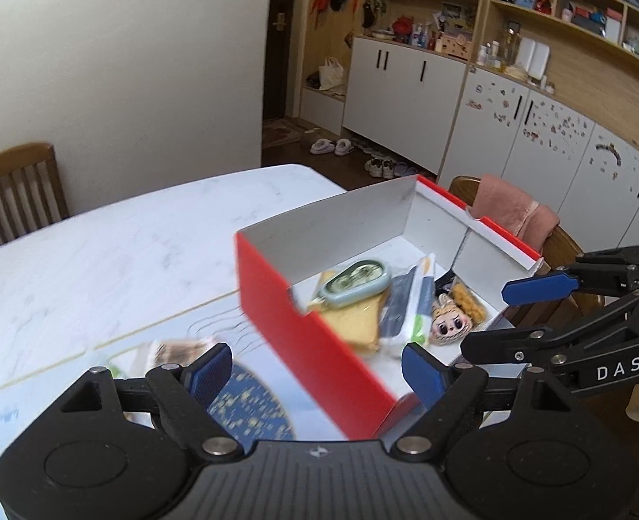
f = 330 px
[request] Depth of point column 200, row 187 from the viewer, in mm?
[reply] 567
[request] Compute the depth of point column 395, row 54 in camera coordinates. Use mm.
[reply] 1948
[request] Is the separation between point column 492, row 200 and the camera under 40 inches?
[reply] yes
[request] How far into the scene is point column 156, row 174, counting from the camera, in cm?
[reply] 116.2
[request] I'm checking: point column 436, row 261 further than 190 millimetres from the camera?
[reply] yes
